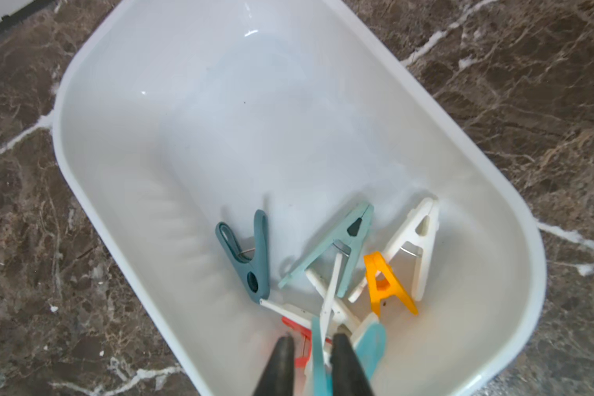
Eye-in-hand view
Q1. Say whether the orange clothespin at x=385, y=288 is less than 20 cm from the pincer tips.
1. No
2. Yes
A1. 2

Q2. Say whether the blue clothespin at x=251, y=268 is less than 4.4 cm from the pincer tips.
1. Yes
2. No
A2. 2

